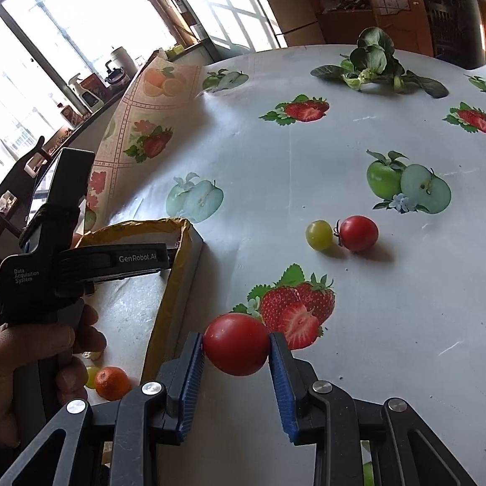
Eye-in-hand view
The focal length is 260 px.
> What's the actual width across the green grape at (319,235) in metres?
0.024 metres
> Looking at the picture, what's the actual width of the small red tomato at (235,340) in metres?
0.030 metres
